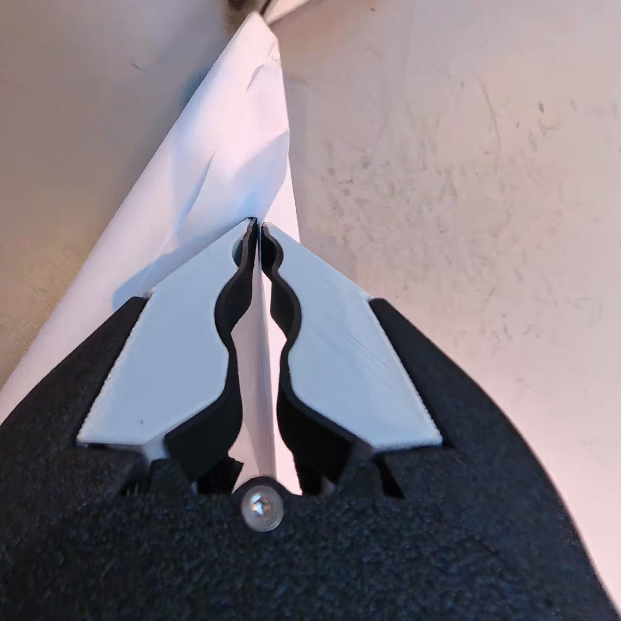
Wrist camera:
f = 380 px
* **deeper object, the surface at (357, 412) vs the paper at (235, 129):** The paper at (235, 129)
* **deeper object, the surface at (246, 398) vs the surface at (372, 343):** The surface at (246, 398)
* **deeper object, the surface at (53, 74) vs the surface at (88, 347):** The surface at (53, 74)
* **the surface at (431, 117) depth from viewpoint:** 172 mm
* **the surface at (212, 492) distance from viewpoint:** 169 mm
